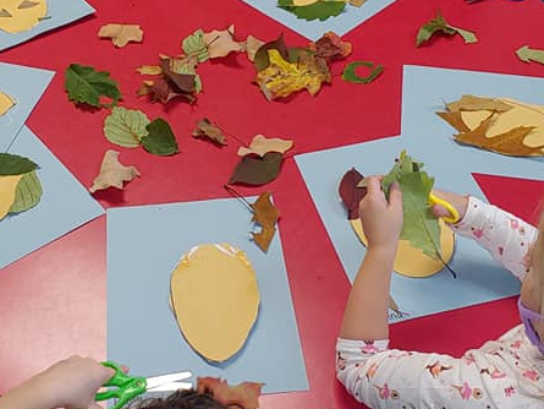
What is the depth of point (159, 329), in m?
1.194
